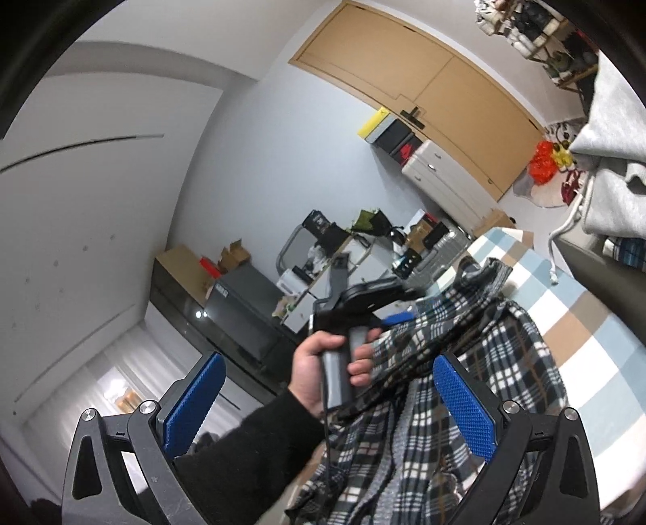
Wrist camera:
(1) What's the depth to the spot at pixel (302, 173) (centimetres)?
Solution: Depth: 188.4cm.
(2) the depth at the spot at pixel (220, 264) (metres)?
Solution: Depth: 2.301m.
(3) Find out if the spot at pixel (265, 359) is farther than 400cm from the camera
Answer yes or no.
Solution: No
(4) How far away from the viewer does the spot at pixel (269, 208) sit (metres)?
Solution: The camera is 2.087m from the spot at pixel (269, 208).
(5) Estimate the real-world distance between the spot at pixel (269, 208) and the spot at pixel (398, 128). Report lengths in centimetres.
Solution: Roughly 129.2cm.
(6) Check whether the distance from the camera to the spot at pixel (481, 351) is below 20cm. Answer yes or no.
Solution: No
